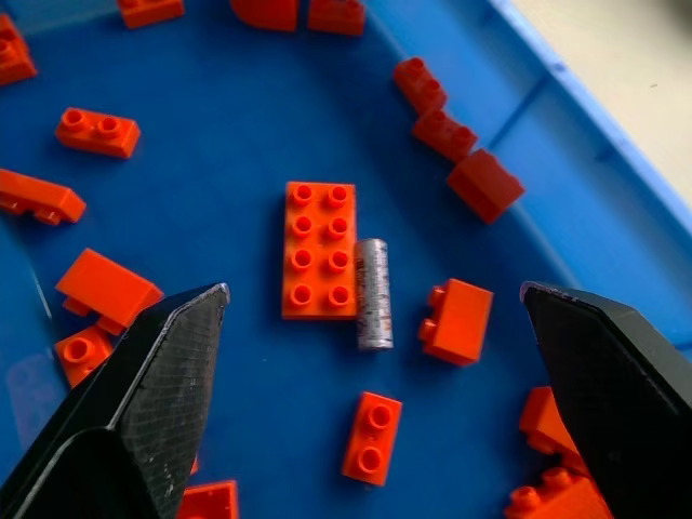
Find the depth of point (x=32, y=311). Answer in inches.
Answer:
about 5.9 inches
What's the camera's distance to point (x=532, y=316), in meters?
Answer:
about 0.096 meters
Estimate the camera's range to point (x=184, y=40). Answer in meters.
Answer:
about 0.215 meters
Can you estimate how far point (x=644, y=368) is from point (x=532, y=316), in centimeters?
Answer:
about 3.4 centimeters
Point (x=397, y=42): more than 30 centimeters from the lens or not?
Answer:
no
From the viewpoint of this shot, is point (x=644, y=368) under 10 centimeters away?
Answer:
yes
